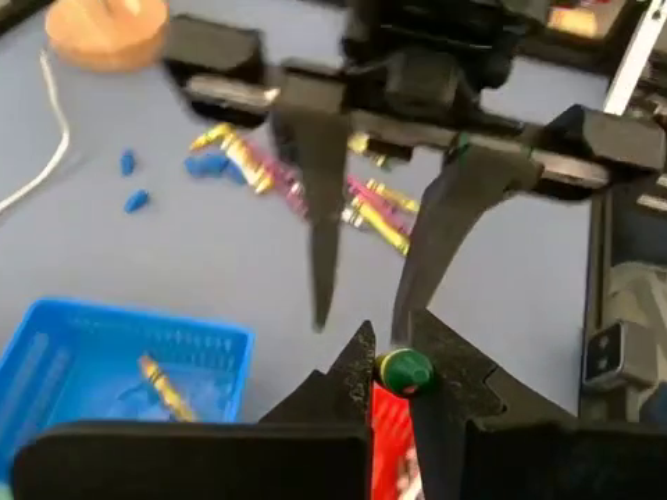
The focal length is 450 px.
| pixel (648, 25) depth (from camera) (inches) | 20.1 |
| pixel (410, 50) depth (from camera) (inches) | 6.4 |
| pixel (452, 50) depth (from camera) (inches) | 6.4 |
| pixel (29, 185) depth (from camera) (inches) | 16.5 |
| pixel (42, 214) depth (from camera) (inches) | 15.9 |
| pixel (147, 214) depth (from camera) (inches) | 16.3 |
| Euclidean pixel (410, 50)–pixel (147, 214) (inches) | 12.7 |
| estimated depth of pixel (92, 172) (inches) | 17.2 |
